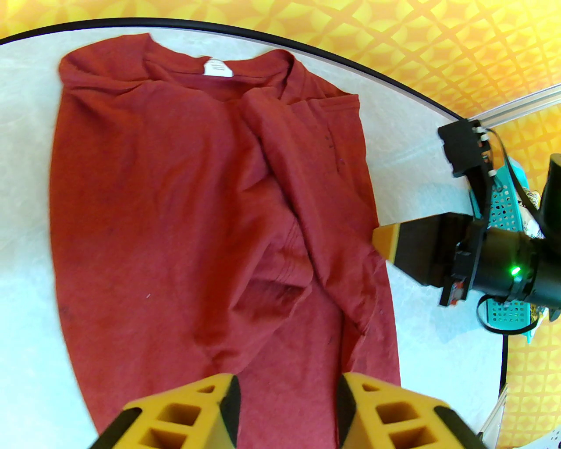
Order the spot at pixel <275, 18> and the spot at pixel <151, 37> by distance to the camera: which is closest?
spot at pixel <151, 37>
Less than 0.09 m from the camera: is that where the spot at pixel <182, 22> is? True or false?
False
The spot at pixel <285, 202> — depth (meters)? Digits only.
0.225
Distance of the spot at pixel <89, 82> from the lens (meters)? Digits only.
0.162
What's the depth of the spot at pixel <161, 143> in this frame (meters)? Digits only.
0.194
